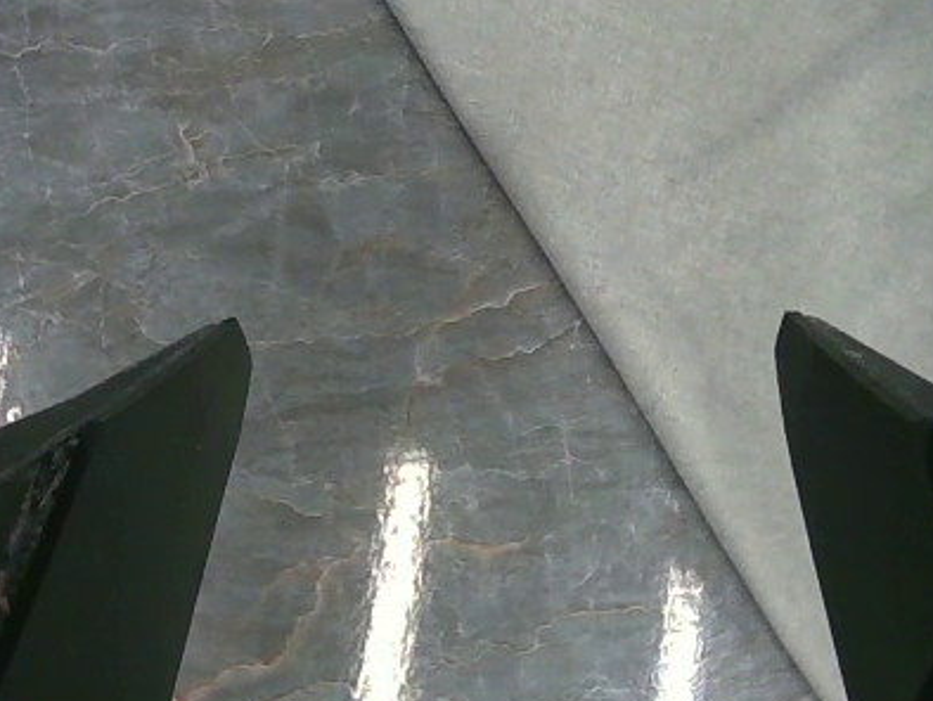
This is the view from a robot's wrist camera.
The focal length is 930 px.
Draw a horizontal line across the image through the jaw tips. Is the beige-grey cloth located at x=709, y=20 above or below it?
Above
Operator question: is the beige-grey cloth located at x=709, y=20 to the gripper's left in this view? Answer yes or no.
No
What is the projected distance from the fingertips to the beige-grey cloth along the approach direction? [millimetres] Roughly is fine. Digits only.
267
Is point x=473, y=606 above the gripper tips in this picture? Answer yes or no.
No
